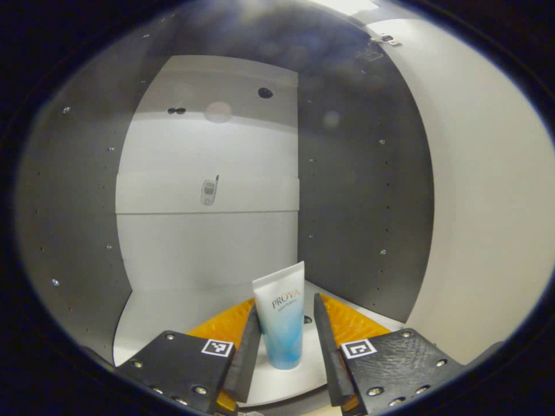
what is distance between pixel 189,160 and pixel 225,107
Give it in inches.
approx 6.3 inches
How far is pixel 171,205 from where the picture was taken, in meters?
Pixel 171,205 sits about 0.298 meters away.
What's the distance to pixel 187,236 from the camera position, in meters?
About 0.311 meters from the camera.
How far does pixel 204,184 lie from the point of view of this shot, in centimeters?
32.8 centimeters from the camera.
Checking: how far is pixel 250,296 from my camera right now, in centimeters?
31.7 centimeters or so.
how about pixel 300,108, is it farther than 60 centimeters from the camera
No
